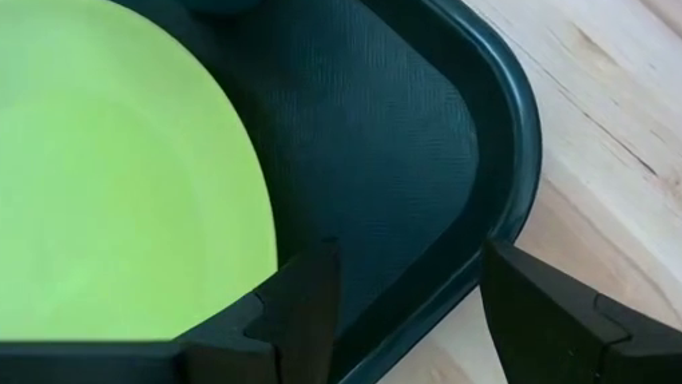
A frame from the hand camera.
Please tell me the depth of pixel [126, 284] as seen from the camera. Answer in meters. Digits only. 0.213
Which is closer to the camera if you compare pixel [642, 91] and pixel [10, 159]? pixel [642, 91]
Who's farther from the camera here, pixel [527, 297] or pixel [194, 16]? pixel [194, 16]
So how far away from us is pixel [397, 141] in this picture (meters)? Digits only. 0.190
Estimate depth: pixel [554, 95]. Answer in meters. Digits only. 0.177
